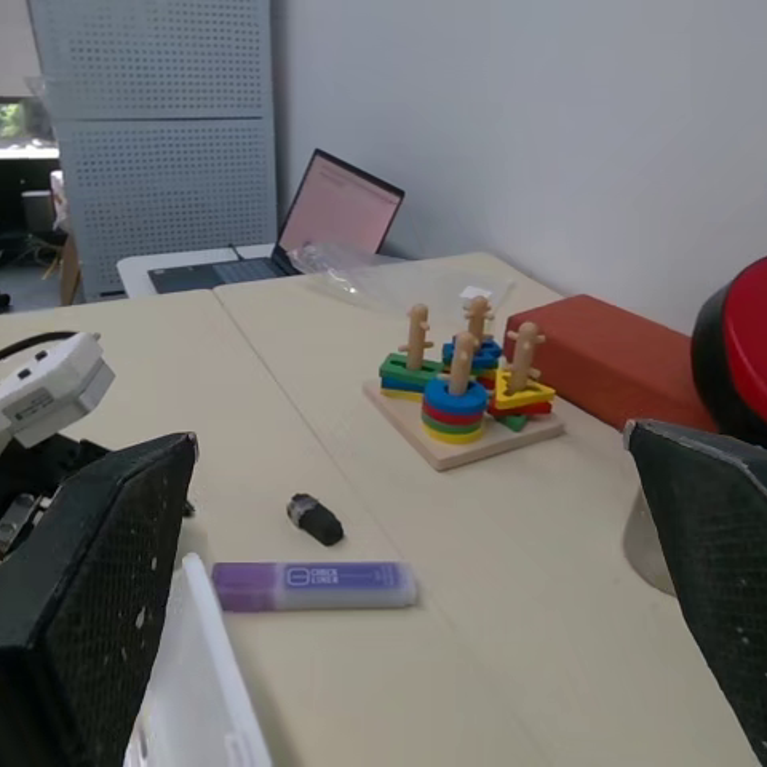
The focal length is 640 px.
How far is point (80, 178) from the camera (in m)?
1.330
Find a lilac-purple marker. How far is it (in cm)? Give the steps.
Position in the image: (270, 587)
Edge pixels: (314, 563), (314, 609)
Apparent size = 609 − 563 = 46 px
Real size ≈ 2.5 cm
Distance = focal length × real size / apparent size = 640 × 2.5 / 46 = 34.8 cm
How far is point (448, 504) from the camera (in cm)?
43.5
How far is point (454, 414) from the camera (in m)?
0.470
